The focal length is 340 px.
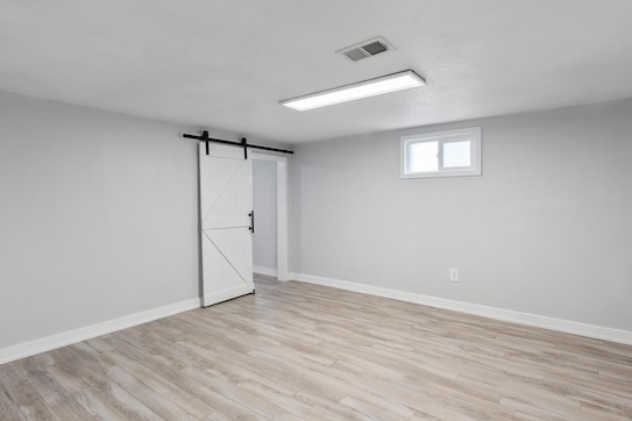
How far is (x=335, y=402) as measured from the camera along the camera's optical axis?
2380 millimetres

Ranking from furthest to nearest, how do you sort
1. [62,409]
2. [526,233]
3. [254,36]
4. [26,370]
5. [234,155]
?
[234,155]
[526,233]
[26,370]
[62,409]
[254,36]

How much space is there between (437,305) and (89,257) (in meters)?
4.00

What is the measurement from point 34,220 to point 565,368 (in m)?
4.75

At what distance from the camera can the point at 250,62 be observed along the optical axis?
7.61 feet

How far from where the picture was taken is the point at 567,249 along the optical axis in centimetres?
353

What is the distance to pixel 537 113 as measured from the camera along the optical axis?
12.0 feet

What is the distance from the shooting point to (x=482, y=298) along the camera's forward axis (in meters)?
4.06

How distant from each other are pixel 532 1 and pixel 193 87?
244cm

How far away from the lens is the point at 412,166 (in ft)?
15.1

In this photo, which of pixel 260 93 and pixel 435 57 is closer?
pixel 435 57

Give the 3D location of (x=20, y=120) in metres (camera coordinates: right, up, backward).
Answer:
(-2.63, 0.81, -3.01)

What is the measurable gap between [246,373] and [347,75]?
8.09 feet

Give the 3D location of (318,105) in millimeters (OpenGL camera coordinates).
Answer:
(23, 1050, -3342)

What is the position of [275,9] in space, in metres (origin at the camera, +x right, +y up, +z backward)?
(-0.20, 1.01, -1.67)

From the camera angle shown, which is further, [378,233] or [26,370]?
[378,233]

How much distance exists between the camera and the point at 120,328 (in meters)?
3.72

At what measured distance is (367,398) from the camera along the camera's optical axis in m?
2.43

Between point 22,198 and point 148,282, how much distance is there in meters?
1.48

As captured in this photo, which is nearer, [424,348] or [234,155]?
[424,348]

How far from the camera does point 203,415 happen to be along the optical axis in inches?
88.9

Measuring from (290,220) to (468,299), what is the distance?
2993 mm

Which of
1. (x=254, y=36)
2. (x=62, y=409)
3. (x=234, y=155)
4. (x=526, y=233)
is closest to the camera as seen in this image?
(x=254, y=36)
